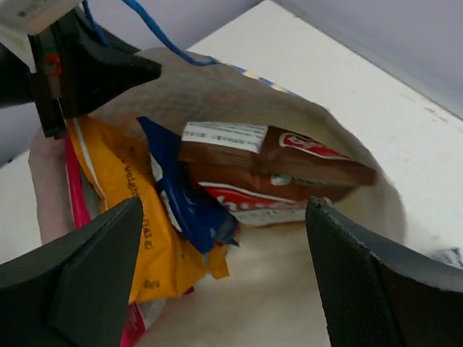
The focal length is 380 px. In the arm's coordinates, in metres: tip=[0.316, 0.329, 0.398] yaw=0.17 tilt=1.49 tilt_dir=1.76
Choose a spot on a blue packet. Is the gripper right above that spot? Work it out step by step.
Blue packet: at (201, 219)
Spot straight below the gripper: (275, 343)
Gap right in the picture ~ -0.052 m
Gap up in the picture ~ 0.079 m
Picture right, in the arm's axes = (cos(yaw), sin(yaw)) = (cos(0.17), sin(0.17)) = (0.986, 0.169)
Picture up, in the arm's axes = (-sin(yaw), cos(yaw)) = (-0.169, 0.986)
Move = gap right * picture right + gap up * picture up = -0.052 * (0.986, 0.169) + 0.079 * (-0.169, 0.986) = (-0.065, 0.069) m
Target = tip + move = (0.316, 0.329) + (-0.065, 0.069) = (0.251, 0.398) m
Length of the move = sqrt((-0.065)**2 + 0.069**2) = 0.095 m
Lined up (within 0.02 m)? 0.095 >= 0.02, so no
